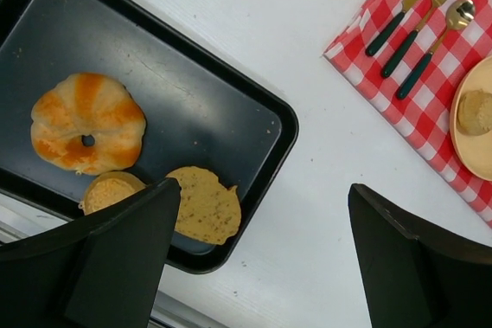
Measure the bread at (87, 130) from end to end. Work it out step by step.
Real size ≈ 10.9 cm
Opposite edges: (84, 173), (92, 73)
Apparent size = √((92 - 84)² + (173 - 73)²) = 100 px
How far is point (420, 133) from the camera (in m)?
0.496
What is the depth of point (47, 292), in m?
0.062
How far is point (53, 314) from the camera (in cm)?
6.5
